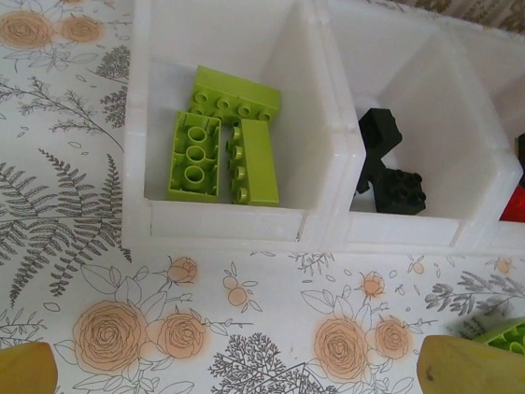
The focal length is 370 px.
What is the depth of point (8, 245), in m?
0.211
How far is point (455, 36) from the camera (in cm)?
28.6
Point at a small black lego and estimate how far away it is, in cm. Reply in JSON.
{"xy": [399, 195], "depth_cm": 27.6}
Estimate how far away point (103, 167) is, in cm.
24.7
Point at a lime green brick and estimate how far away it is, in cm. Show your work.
Position in the image: (227, 97)
Endpoints: (193, 88), (275, 114)
Span in the image = √((275 − 193)² + (114 − 88)²) = 86 px
Physical span ≈ 6.2 cm
Distance from the camera = focal length × physical span / span in the image = 370 × 6.2 / 86 = 26.7 cm
